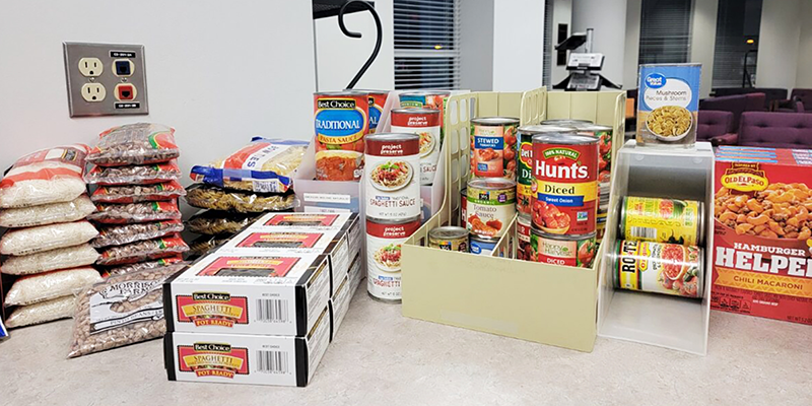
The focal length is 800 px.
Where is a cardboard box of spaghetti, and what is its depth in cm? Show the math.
Location: (247, 356)
Edge pixels: (163, 360), (324, 352)
Apparent span = √((324 − 163)² + (360 − 352)²) = 161 px
Actual span ≈ 15.0 cm
Distance from the camera = focal length × actual span ÷ apparent span = 800 × 15.0 ÷ 161 = 74.5 cm
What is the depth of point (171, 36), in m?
1.111
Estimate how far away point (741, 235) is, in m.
0.882
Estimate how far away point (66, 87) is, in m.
1.011
